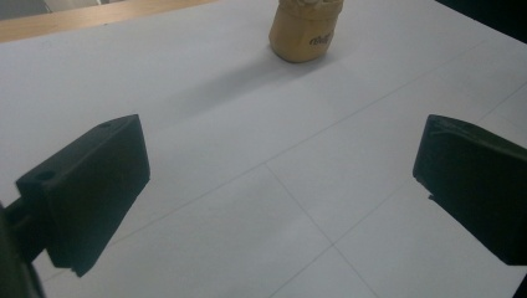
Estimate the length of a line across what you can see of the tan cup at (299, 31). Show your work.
Actual span: about 8.1 cm
Endpoints: (270, 31), (333, 31)
Span in the image = 333 - 270 = 63 px
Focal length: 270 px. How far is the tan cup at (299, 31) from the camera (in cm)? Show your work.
Depth = focal length * actual span / span in the image = 270 * 8.1 / 63 = 34.7 cm
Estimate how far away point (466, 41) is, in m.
0.458
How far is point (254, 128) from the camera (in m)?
0.278
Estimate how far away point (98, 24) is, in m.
0.397
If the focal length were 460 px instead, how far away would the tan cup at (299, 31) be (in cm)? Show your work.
Depth = focal length * actual span / span in the image = 460 * 8.1 / 63 = 59.1 cm
